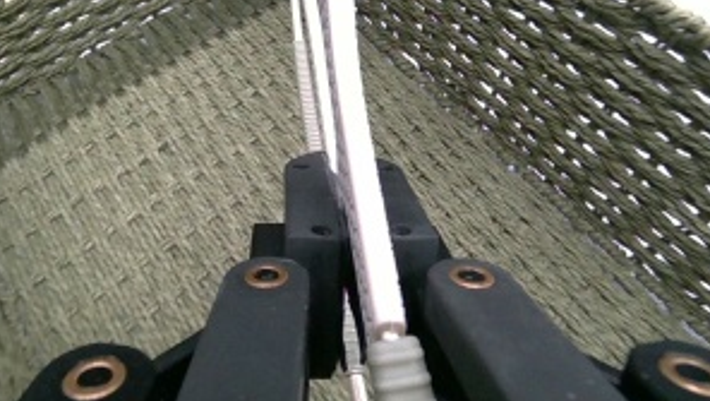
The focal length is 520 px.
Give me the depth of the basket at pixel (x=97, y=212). 0.258 m from the camera.
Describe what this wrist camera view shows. A black gripper with copper-colored rings at its joints reaches down into a woven, olive-green basket. Long, thin white strips or cords run from the front of the view up past the gripper's fingertips. The woven bottom and sides of the basket fill the rest of the view.
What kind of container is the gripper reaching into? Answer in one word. Basket
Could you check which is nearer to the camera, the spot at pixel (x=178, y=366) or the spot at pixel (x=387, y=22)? The spot at pixel (x=178, y=366) is closer to the camera.
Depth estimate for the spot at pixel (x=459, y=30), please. Depth: 0.258 m.
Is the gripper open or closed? Closed or nearly closed
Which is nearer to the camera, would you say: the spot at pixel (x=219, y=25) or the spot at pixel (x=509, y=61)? Should be the spot at pixel (x=509, y=61).
